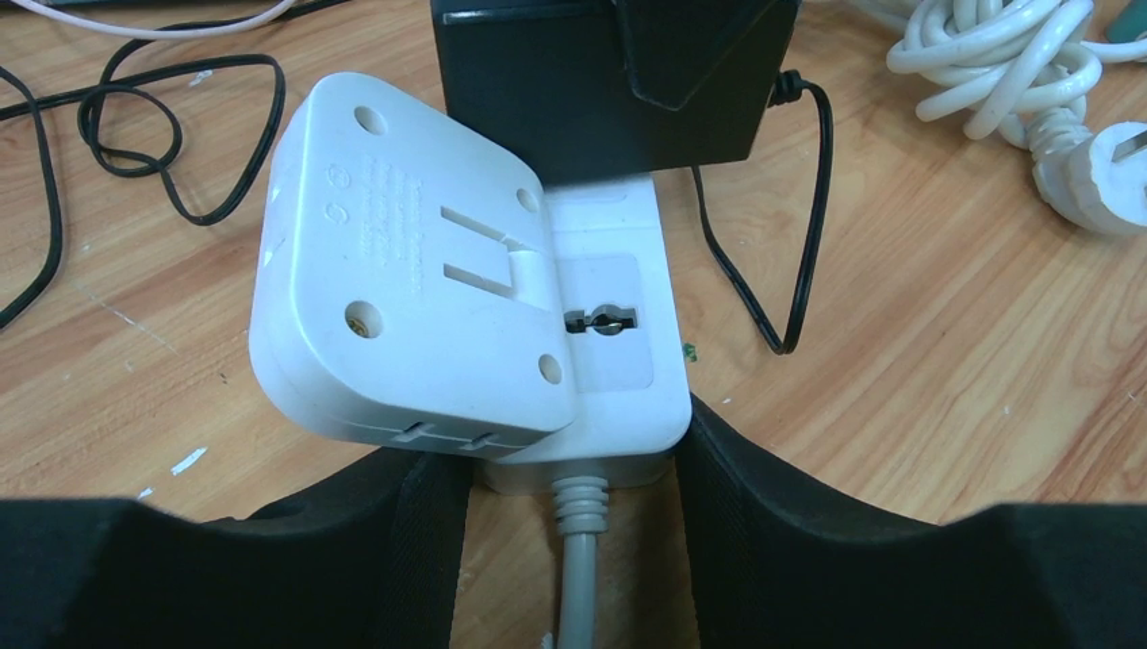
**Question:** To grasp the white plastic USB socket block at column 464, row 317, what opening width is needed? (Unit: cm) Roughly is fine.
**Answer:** Approximately 8 centimeters.

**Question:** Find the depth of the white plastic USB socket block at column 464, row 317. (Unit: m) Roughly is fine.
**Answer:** It's roughly 0.10 meters from the lens.

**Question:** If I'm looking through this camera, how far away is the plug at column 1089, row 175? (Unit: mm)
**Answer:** Roughly 178 millimeters from the viewpoint.

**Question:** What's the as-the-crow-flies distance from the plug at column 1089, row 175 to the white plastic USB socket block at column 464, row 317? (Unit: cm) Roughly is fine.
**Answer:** Approximately 20 centimeters.

